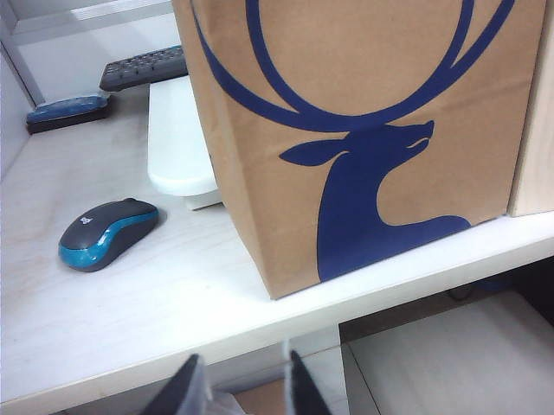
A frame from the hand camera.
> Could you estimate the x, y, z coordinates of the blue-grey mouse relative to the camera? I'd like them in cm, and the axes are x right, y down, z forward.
(-15.5, 2.1, 34.6)
